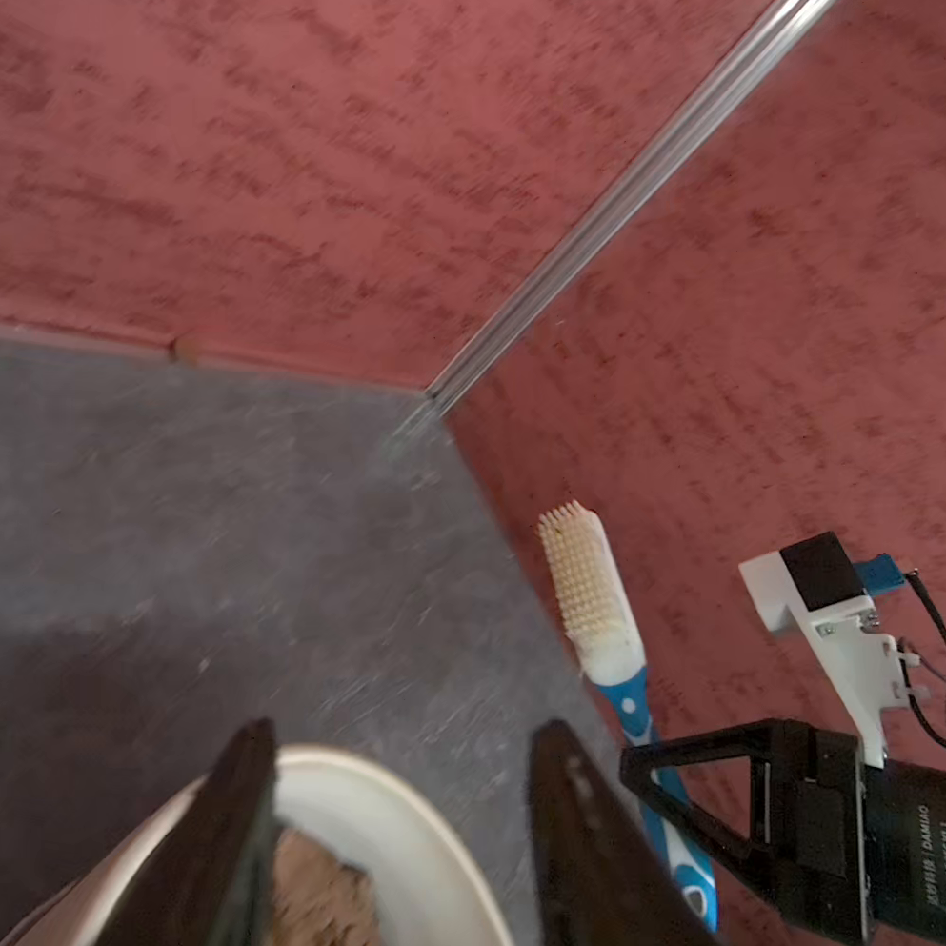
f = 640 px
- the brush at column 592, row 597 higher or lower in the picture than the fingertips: higher
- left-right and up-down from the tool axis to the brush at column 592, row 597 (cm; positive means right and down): [10.3, 16.7]
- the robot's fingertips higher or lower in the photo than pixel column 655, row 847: higher
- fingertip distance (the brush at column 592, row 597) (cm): 28.3
